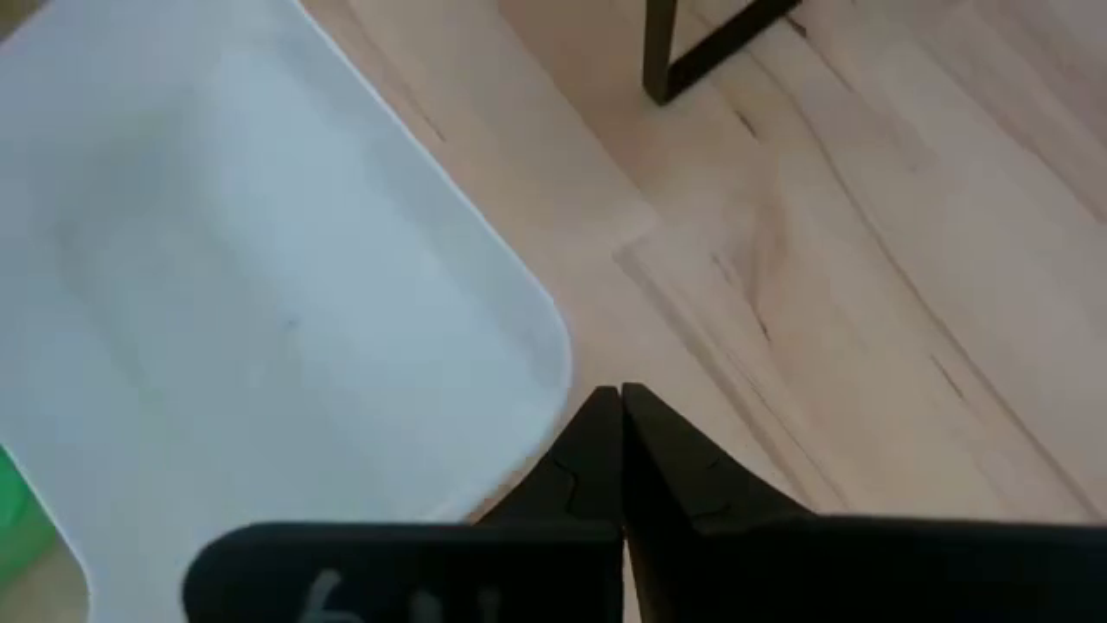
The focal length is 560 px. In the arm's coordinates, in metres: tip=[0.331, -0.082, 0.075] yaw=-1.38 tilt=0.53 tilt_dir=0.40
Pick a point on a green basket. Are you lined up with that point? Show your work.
Green basket: at (25, 521)
Where the gripper would land: (620, 409)
Gap right in the image ≈ -0.214 m
Gap up in the image ≈ -0.040 m
Image right, in the arm's axes = (cos(yaw), sin(yaw)) = (cos(-1.38), sin(-1.38)) = (0.190, -0.982)
Image up, in the arm's axes = (-sin(yaw), cos(yaw)) = (0.982, 0.190)
Move = gap right · image right + gap up · image up = -0.214 · (0.190, -0.982) + (-0.040) · (0.982, 0.190) = (-0.080, 0.203) m
New position = tip + move = (0.331, -0.082) + (-0.080, 0.203) = (0.251, 0.121) m
Length of the move = √((-0.080)² + 0.203²) = 0.218 m
Lined up (within 0.02 m)? 0.218 ≥ 0.02, so no
